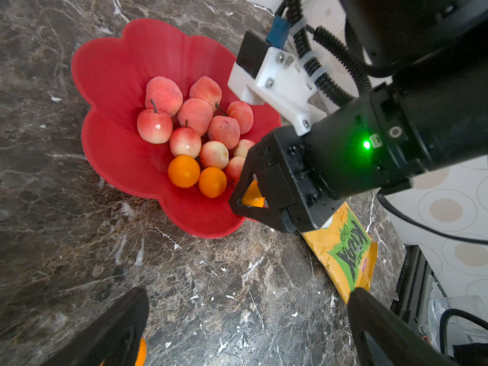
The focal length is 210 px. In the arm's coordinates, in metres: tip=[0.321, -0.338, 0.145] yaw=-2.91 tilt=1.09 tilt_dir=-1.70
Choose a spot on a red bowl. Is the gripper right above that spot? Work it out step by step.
Red bowl: at (114, 65)
Going straight down, the gripper lands at: (169, 302)
Error right in the image ≈ -0.100 m
Error up in the image ≈ 0.193 m
Image right, in the arm's axes = (cos(yaw), sin(yaw)) = (cos(-2.91), sin(-2.91)) = (-0.973, -0.230)
Image up, in the arm's axes = (-sin(yaw), cos(yaw)) = (0.230, -0.973)
Move = error right × image right + error up × image up = -0.100 × (-0.973, -0.230) + 0.193 × (0.230, -0.973) = (0.142, -0.165) m
Target = tip + move = (0.321, -0.338) + (0.142, -0.165) = (0.463, -0.503) m
Length of the move = √(0.142² + (-0.165)²) = 0.218 m
Lined up (within 0.02 m)? 0.218 ≥ 0.02, so no
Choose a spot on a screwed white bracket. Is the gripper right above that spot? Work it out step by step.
Screwed white bracket: at (283, 87)
Going straight down, the gripper lands at: (169, 302)
Error right in the image ≈ 0.025 m
Error up in the image ≈ 0.139 m
Image right, in the arm's axes = (cos(yaw), sin(yaw)) = (cos(-2.91), sin(-2.91)) = (-0.973, -0.230)
Image up, in the arm's axes = (-sin(yaw), cos(yaw)) = (0.230, -0.973)
Move = error right × image right + error up × image up = 0.025 × (-0.973, -0.230) + 0.139 × (0.230, -0.973) = (0.008, -0.141) m
Target = tip + move = (0.321, -0.338) + (0.008, -0.141) = (0.329, -0.479) m
Length of the move = √(0.008² + (-0.141)²) = 0.141 m
Lined up (within 0.02 m)? 0.141 ≥ 0.02, so no
